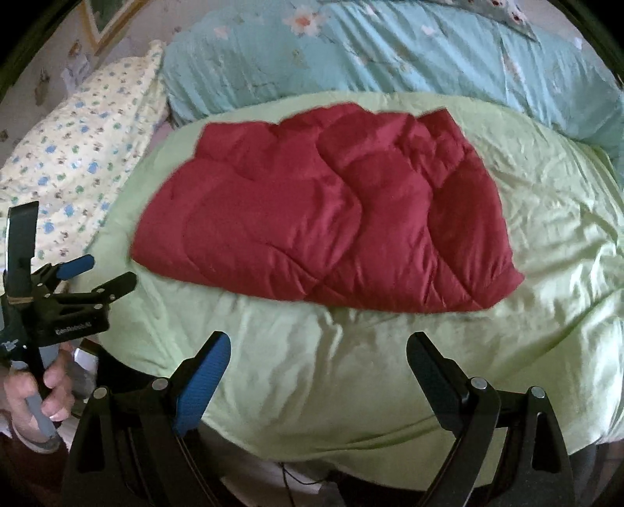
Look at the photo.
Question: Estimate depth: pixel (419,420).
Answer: 160mm.

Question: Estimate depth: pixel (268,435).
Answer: 211mm.

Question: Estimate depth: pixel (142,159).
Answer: 591mm.

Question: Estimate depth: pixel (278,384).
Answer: 234mm.

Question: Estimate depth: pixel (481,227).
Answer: 171mm.

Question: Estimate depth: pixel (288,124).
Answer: 338mm.

